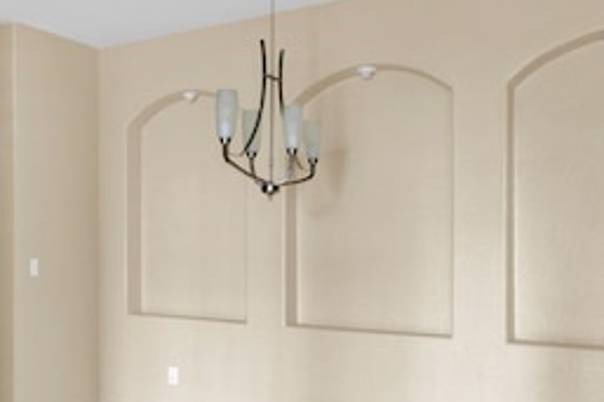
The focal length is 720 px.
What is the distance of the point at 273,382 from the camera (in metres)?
4.50

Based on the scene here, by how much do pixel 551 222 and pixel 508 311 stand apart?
50cm

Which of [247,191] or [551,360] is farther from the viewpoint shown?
[247,191]

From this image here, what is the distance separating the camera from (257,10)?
4.59m

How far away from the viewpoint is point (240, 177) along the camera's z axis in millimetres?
4764

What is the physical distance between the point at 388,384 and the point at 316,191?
4.05 ft

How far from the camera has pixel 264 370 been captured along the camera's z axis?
14.9ft

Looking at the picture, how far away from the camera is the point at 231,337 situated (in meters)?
4.65

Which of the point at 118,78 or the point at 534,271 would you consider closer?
the point at 534,271

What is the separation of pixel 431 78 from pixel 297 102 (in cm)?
79

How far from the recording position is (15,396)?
4334 millimetres

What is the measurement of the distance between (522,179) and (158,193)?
2371 millimetres

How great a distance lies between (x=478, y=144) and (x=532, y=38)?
569 millimetres

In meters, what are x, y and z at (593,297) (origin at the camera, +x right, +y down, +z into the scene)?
(1.40, 0.50, 3.86)

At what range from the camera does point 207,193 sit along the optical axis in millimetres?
4889

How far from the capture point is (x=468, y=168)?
13.4 ft

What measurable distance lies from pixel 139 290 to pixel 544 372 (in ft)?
8.76

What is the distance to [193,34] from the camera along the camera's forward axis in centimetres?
490

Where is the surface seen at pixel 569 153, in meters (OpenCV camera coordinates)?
(1.30, -0.21, 3.95)

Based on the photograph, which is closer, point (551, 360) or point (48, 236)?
point (551, 360)

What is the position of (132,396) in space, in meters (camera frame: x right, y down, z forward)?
(-1.21, 1.39, 4.91)
